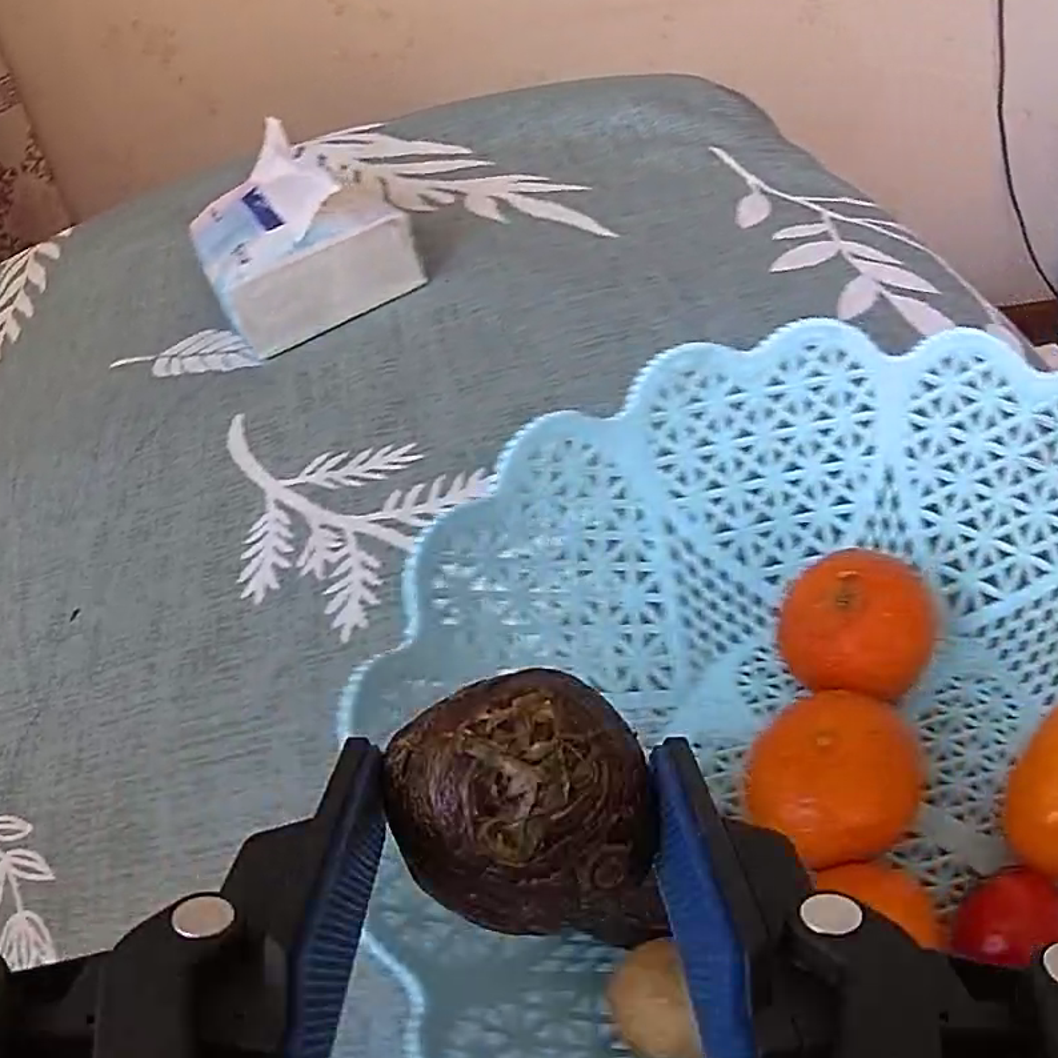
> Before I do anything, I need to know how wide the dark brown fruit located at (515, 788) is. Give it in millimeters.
37
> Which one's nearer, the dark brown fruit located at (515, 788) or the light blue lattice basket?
dark brown fruit
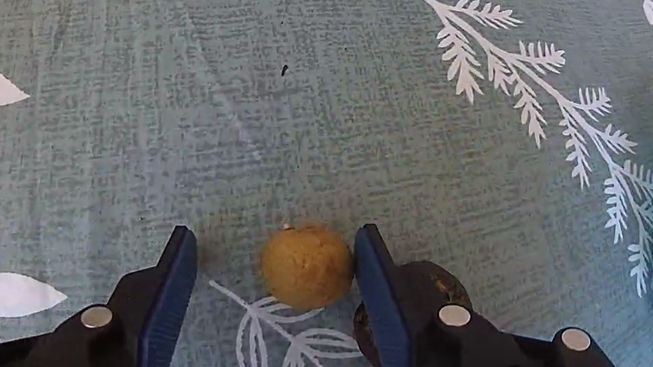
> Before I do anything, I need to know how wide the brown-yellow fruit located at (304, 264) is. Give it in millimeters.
26
